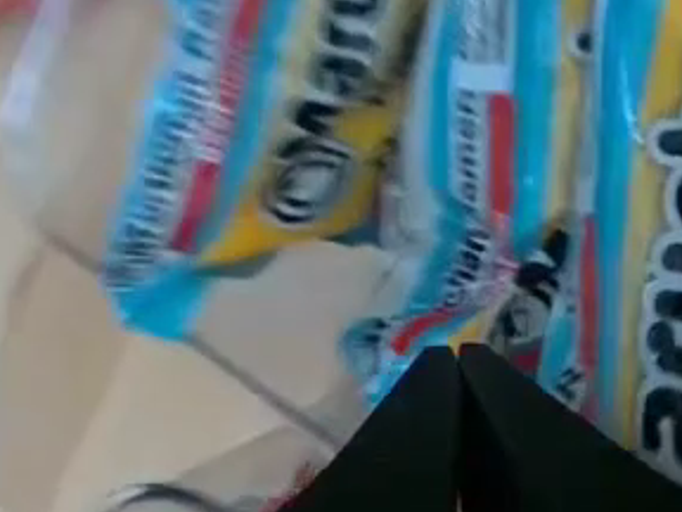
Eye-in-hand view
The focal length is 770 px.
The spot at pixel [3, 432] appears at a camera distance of 31.3 centimetres.
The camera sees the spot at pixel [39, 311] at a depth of 29.8 centimetres.
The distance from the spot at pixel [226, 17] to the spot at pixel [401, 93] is 3.7 centimetres.
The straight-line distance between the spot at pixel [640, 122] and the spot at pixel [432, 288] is 4.6 centimetres.
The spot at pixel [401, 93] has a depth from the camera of 15.3 centimetres.
